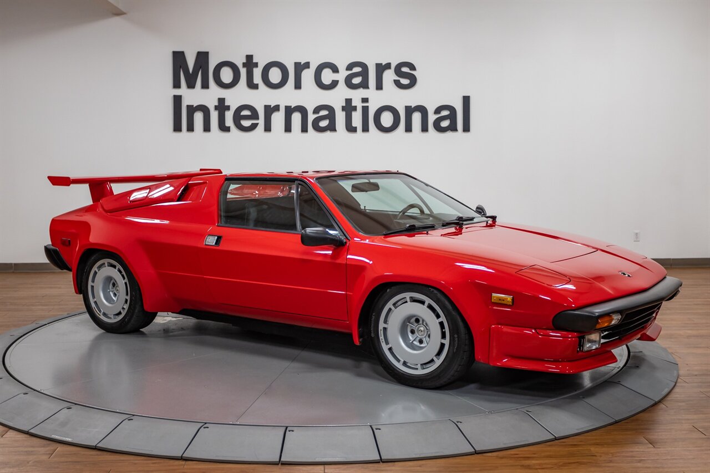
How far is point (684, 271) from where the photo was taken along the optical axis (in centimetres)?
835

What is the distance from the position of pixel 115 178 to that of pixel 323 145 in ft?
11.3

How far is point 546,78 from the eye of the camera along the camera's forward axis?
28.1 ft

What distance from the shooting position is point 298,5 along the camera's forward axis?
8.39m

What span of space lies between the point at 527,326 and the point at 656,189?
6260 mm

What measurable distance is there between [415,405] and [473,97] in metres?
5.83

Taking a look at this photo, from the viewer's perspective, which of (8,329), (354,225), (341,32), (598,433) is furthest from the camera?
(341,32)

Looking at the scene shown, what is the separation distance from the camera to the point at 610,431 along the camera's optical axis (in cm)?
324

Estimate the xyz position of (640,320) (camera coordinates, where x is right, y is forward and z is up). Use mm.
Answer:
(1604, 3695, -473)

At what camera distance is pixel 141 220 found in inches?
193

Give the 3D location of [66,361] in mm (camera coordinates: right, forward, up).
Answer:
(-1939, 4426, -838)

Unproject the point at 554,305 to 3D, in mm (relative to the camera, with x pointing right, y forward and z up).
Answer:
(990, 3270, -344)

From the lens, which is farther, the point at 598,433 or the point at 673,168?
the point at 673,168

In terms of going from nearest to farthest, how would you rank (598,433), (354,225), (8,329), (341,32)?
(598,433) → (354,225) → (8,329) → (341,32)

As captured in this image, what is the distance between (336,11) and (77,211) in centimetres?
451

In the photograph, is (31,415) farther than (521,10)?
No

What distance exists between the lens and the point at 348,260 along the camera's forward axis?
3.89 meters

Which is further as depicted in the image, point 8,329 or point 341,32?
point 341,32

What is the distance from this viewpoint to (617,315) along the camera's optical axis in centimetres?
341

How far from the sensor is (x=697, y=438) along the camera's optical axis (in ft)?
10.3

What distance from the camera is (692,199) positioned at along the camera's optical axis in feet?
28.6

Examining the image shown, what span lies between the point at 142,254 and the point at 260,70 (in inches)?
167

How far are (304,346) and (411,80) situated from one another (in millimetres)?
4832
